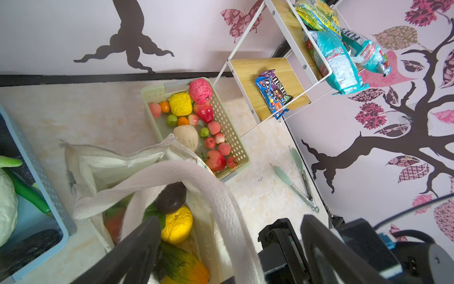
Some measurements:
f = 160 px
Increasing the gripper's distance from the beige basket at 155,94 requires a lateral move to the right.
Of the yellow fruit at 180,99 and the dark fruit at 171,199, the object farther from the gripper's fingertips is the yellow fruit.
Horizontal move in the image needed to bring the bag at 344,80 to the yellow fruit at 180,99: left.
